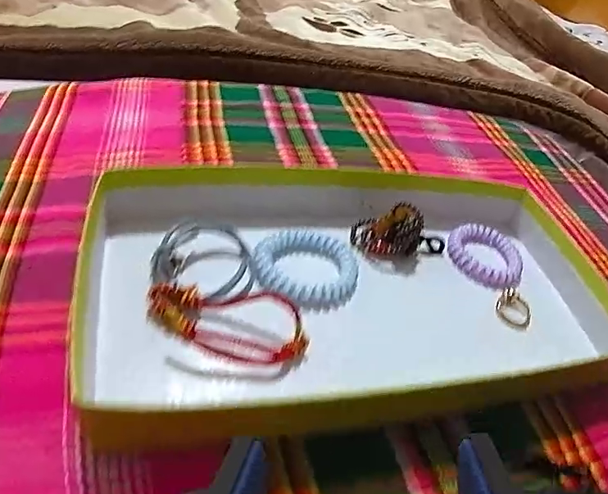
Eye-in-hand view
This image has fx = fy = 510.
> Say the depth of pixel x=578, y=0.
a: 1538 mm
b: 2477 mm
a
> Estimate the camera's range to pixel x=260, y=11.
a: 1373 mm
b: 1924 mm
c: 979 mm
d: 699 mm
c
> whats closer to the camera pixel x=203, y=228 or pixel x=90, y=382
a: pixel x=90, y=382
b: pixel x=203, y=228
a
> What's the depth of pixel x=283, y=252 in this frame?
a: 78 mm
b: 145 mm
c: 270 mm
c
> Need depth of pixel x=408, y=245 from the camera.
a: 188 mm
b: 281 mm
b
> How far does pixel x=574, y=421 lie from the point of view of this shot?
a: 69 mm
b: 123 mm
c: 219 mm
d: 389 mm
c
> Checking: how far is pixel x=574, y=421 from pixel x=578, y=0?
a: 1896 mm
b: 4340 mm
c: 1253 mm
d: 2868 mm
a
